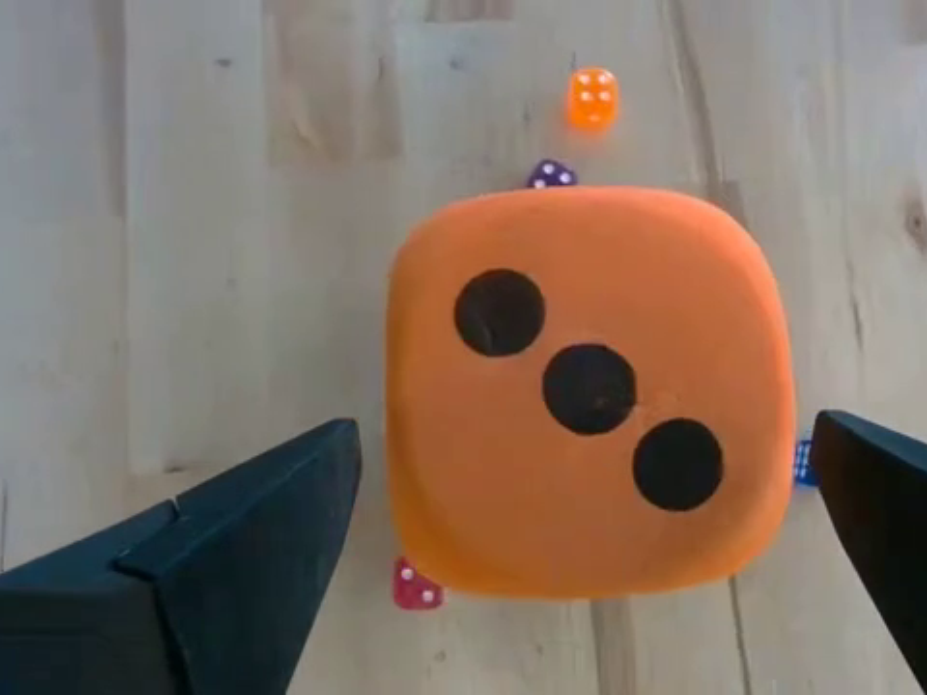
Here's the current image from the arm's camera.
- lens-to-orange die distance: 116 mm
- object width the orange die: 75 mm
